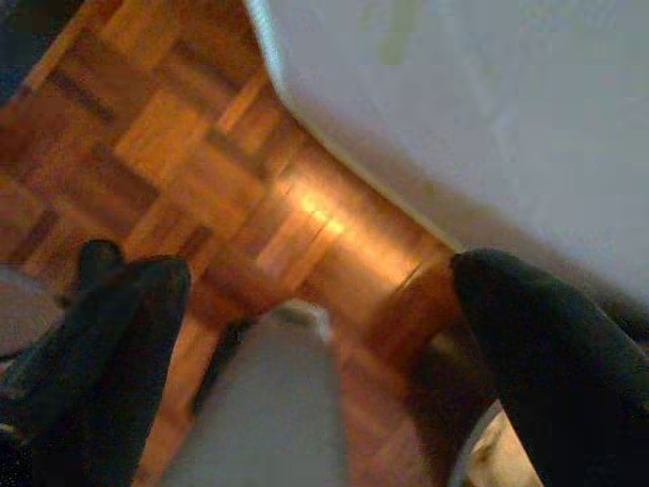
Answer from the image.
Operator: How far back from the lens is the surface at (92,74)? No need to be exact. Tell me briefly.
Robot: The depth of the surface at (92,74) is 59 centimeters.
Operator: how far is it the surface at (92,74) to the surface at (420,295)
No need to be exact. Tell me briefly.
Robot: Between the surface at (92,74) and the surface at (420,295), the distance is 57 centimeters.
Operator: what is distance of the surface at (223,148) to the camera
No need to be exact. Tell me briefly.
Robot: The surface at (223,148) lies at roughly 60 centimeters from the camera.
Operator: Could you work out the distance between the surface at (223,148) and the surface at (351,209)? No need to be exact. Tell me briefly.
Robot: distance from the surface at (223,148) to the surface at (351,209) is roughly 21 centimeters
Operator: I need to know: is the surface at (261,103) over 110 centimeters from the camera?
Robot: No
